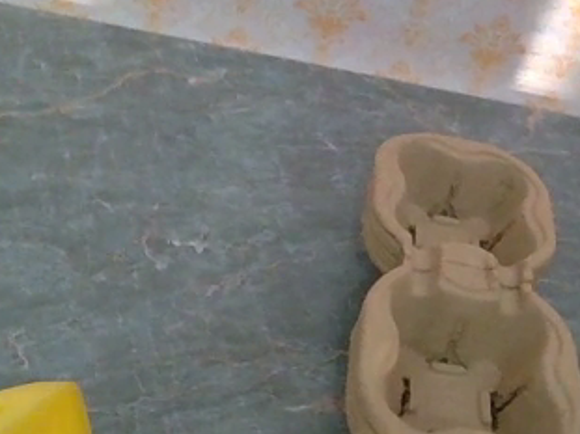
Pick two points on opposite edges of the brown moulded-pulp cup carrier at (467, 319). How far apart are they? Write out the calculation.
Physical size: about 10.1 cm
Endpoints: (363, 308), (567, 330)
Size in the image = sqrt((567 - 363)^2 + (330 - 308)^2) = 205 px
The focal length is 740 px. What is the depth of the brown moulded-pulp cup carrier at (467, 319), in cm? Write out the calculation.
Distance = focal length * physical size / size in the image = 740 * 10.1 / 205 = 36.5 cm
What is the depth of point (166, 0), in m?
0.601
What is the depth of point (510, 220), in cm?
44.0
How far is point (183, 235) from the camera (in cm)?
43.5
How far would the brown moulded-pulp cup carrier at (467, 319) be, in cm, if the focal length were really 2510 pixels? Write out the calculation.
Distance = focal length * physical size / size in the image = 2510 * 10.1 / 205 = 123.7 cm
